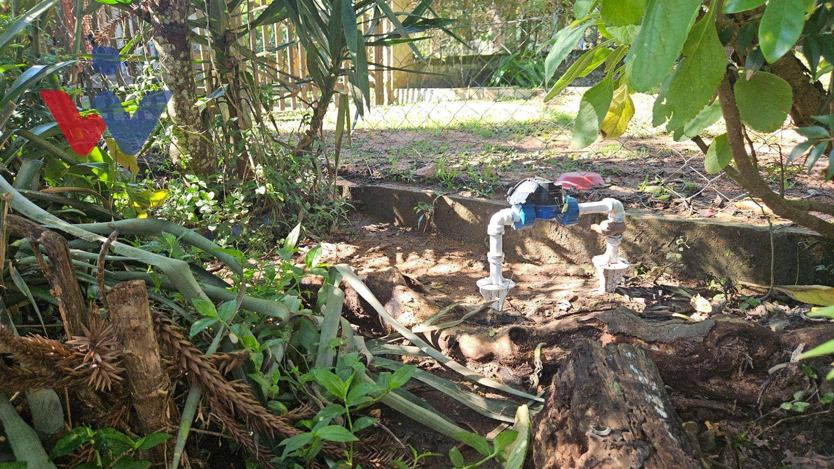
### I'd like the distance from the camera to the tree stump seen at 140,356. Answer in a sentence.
The tree stump seen at 140,356 sits about 4.2 feet away.

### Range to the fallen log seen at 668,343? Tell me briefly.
Approximately 5.6 feet.

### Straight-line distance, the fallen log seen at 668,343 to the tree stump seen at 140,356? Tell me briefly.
roughly 3.9 feet

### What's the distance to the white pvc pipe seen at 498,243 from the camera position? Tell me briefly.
Estimated at 7.2 feet.

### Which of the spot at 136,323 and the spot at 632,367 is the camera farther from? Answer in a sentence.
I think the spot at 632,367.

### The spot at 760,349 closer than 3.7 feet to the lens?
No.

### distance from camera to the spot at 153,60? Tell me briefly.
8.8 feet from the camera.

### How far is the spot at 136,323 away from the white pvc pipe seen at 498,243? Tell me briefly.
Roughly 3.9 feet.

